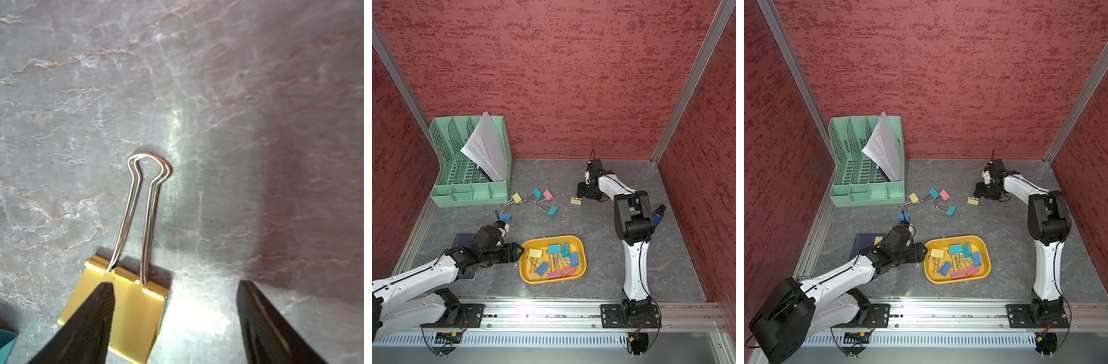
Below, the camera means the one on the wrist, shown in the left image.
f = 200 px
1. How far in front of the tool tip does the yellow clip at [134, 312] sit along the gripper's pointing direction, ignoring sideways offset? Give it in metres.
0.006 metres
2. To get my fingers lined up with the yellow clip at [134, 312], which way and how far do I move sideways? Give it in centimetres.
2.1 centimetres left
